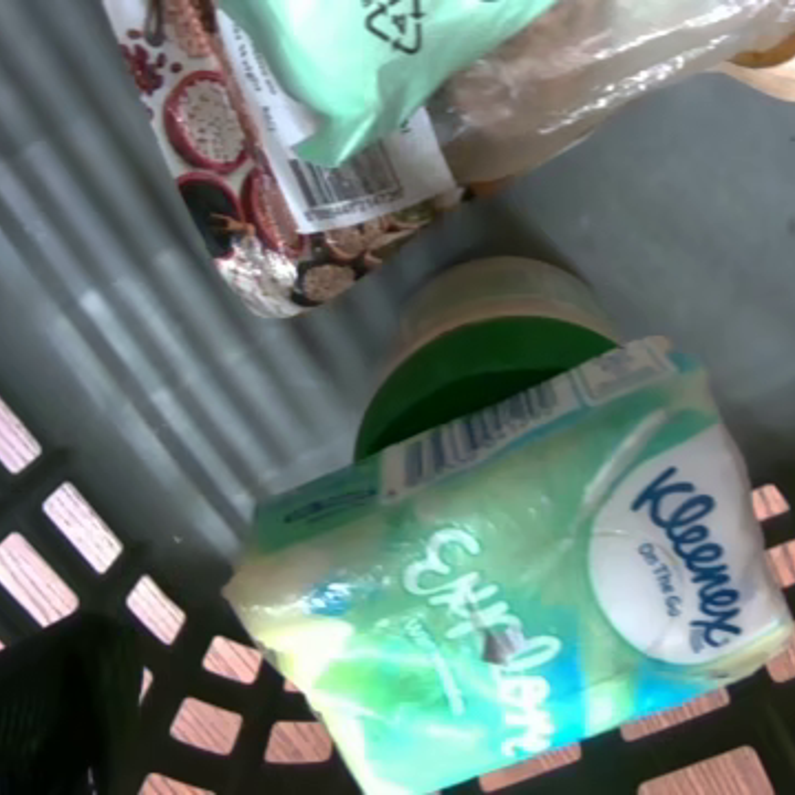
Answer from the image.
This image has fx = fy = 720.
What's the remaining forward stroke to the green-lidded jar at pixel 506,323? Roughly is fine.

6 cm from the fingertips.

